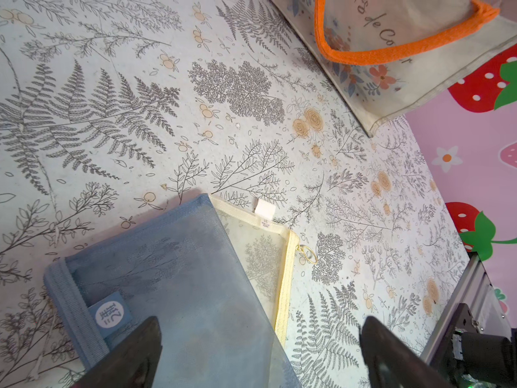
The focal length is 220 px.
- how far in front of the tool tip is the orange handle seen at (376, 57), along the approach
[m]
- The orange handle seen at (376, 57): 0.261 m.
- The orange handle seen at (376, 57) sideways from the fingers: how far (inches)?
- That's 5.6 in right.
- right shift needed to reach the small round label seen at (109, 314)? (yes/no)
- no
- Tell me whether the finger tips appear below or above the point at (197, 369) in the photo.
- The finger tips appear above the point at (197, 369) in the photo.
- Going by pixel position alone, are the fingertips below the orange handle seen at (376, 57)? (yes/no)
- Yes.
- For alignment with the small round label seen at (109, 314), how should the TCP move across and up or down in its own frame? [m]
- You'd move 0.101 m left and 0.036 m down.
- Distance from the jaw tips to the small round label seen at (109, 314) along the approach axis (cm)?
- 3.2 cm more.
